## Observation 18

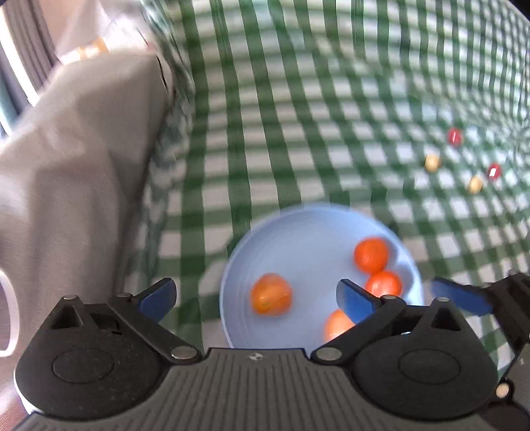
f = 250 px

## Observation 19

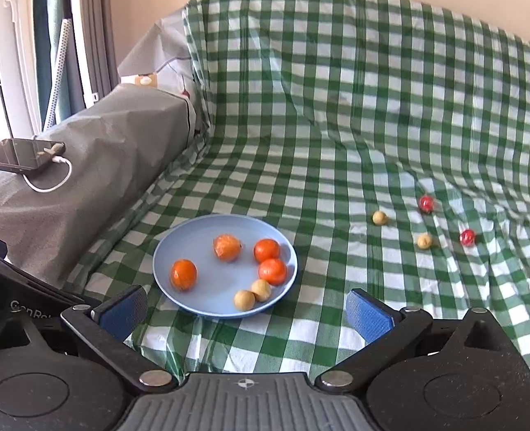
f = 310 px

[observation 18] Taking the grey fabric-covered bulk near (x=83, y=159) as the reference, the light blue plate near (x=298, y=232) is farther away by 7.9 cm.
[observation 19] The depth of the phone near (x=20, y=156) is 33.5 cm.
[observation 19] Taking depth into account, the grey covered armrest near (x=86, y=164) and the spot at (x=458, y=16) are 90.9 cm apart.
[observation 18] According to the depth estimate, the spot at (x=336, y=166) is 33.1 cm from the camera.
